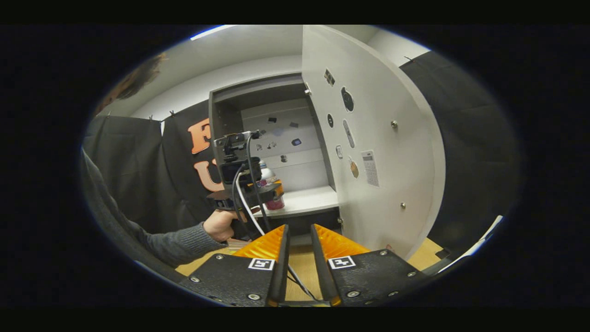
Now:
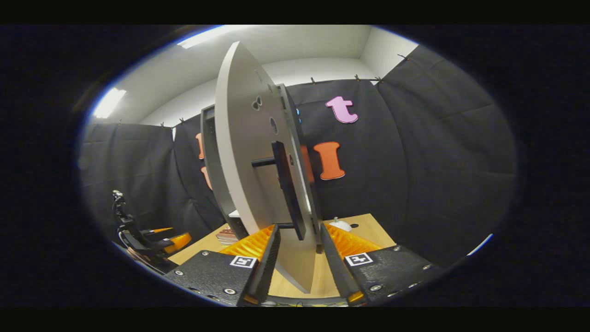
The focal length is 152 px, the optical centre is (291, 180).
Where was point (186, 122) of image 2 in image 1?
[177, 115]
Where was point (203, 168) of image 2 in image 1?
[197, 164]
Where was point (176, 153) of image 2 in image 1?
[165, 149]
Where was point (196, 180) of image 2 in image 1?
[188, 178]
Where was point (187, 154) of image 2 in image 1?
[177, 150]
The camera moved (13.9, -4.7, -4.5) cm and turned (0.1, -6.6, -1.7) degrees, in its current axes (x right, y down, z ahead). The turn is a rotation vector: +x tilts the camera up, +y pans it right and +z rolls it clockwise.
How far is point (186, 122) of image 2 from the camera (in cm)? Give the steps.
In image 1: (177, 115)
Lens distortion: too large to triangulate
Estimated depth ≈ 121.0 cm
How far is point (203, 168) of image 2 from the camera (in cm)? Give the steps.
In image 1: (197, 164)
Lens distortion: too large to triangulate
Estimated depth ≈ 123.8 cm
